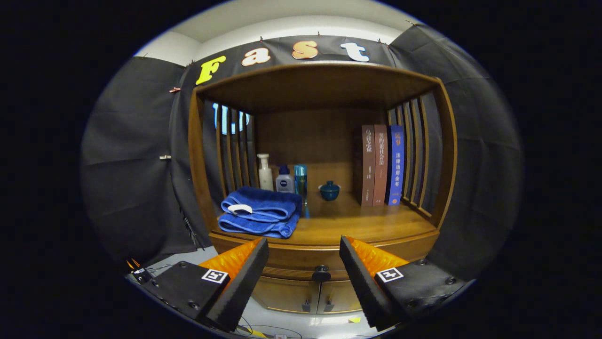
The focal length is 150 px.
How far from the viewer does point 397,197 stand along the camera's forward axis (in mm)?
412

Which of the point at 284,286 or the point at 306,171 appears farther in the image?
the point at 306,171

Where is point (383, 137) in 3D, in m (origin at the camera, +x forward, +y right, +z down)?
(0.384, 0.224, -0.124)

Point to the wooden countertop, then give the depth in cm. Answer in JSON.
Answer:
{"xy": [357, 224], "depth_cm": 34.2}

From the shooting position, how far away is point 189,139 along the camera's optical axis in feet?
0.892

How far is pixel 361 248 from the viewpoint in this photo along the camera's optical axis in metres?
0.111

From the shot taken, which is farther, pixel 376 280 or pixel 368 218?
pixel 368 218

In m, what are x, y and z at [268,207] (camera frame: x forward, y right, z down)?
(0.339, -0.080, 0.083)

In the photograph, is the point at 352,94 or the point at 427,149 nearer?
the point at 427,149

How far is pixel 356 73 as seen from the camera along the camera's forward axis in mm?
234

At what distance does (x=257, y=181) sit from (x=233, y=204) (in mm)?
257

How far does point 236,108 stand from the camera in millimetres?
444

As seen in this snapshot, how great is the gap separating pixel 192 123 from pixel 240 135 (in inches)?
10.26

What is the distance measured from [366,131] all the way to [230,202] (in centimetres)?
41.8

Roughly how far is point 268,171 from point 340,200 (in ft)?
0.882

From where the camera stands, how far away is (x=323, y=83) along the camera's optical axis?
0.301 m

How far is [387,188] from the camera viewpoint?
42.3cm

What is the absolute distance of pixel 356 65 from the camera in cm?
20.2
